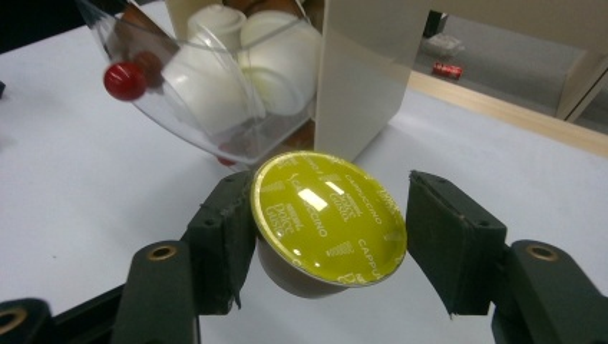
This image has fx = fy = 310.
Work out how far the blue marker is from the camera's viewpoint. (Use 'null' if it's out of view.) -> null
Where in the image do you see the yellow-green foil lid, and how far from the camera (in centimeters)? (Use 'null' if it's out of view.) -> (326, 215), 9.6 cm
